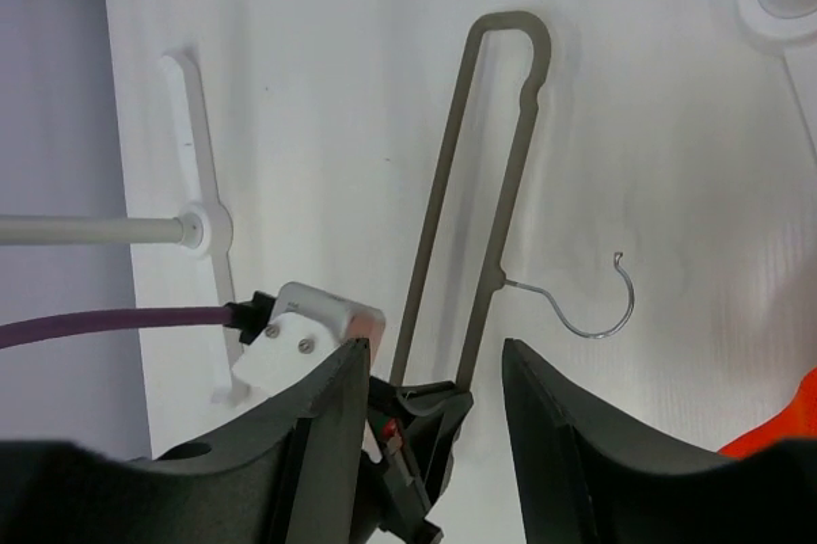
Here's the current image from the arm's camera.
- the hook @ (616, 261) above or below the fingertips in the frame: Above.
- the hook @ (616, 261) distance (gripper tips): 233 millimetres.
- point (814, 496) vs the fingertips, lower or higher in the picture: Lower.
